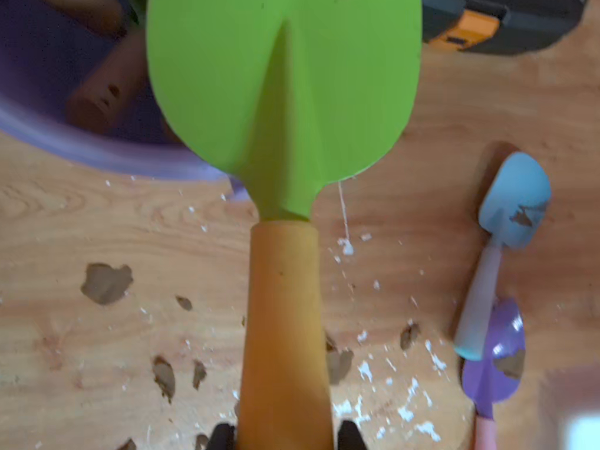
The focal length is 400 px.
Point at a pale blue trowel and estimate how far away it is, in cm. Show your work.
Location: (514, 206)
Opposite edges: (454, 341), (534, 160)
Size in the image = sqrt((534 - 454)^2 + (341 - 160)^2) = 198 px
Real size ≈ 19.5 cm
Distance from the camera = focal length * real size / size in the image = 400 * 19.5 / 198 = 39.4 cm
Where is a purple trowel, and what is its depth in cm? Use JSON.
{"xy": [491, 375], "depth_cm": 40.0}
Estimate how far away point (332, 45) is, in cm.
10.5
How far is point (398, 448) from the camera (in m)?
0.372
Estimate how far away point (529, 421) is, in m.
0.422
